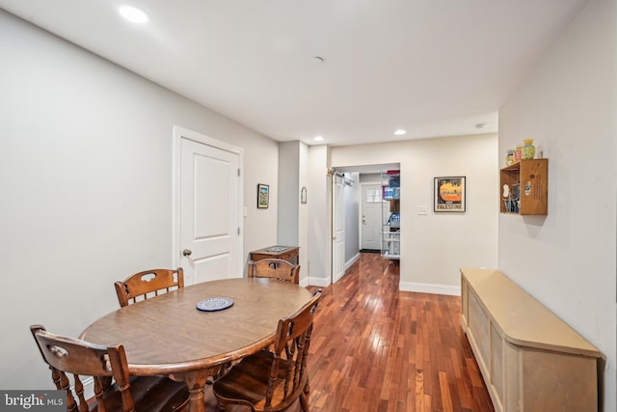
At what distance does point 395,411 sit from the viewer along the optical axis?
179 cm

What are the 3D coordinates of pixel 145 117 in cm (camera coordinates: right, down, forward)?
(-138, -75, 232)

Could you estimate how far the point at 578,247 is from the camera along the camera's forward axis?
1.50 metres

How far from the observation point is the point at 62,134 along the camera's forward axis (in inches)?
69.8

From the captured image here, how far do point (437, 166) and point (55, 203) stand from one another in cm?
442

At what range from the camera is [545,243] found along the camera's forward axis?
1.87 metres

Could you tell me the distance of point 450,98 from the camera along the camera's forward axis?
272 centimetres

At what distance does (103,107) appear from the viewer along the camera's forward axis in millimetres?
2010

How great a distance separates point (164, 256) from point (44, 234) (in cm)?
91

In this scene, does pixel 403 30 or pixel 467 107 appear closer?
pixel 403 30

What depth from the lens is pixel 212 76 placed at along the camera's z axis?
7.48 feet

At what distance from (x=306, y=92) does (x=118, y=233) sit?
1969 millimetres

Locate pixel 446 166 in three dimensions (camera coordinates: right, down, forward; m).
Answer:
(2.11, -0.60, 4.20)

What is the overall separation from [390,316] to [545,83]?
273cm

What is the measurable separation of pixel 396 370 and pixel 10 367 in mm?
2539

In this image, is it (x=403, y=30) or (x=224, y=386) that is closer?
(x=224, y=386)

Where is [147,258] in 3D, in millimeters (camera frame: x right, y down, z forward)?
(-1365, 443, 2338)

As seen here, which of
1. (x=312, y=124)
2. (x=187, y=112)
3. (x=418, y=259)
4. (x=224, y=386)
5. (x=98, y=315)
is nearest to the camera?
(x=224, y=386)

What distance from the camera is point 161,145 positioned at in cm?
247

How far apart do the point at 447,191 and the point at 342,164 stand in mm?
1744

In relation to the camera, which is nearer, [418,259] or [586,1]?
[586,1]

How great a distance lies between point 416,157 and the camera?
4.36 meters

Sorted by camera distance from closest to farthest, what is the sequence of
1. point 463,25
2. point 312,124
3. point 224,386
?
point 224,386 → point 463,25 → point 312,124
